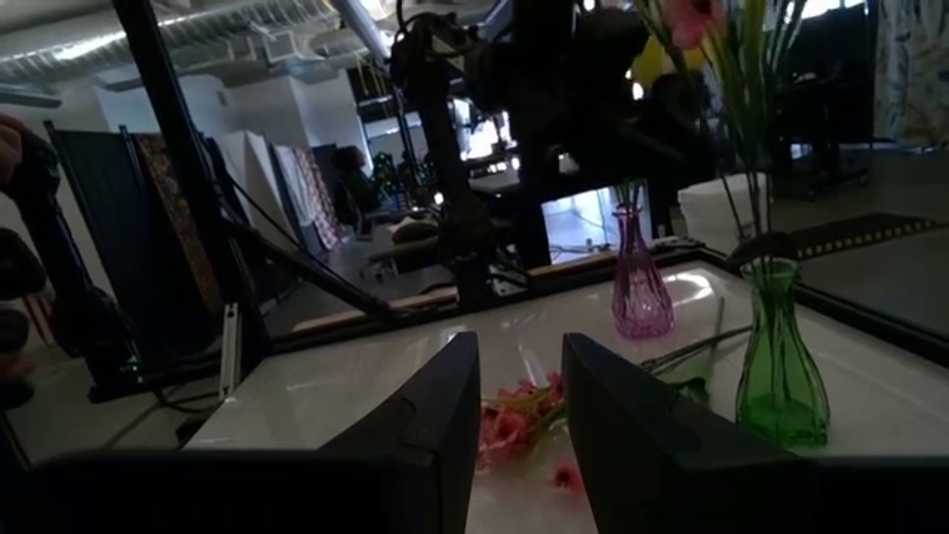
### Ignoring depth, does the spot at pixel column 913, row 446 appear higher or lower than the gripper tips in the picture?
lower

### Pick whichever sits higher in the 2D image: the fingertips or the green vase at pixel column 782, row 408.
the fingertips

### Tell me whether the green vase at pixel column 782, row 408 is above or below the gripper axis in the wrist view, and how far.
down 6.1 inches

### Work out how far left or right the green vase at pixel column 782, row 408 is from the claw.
right 8.1 inches

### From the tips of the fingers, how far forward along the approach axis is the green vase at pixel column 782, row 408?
7.3 inches

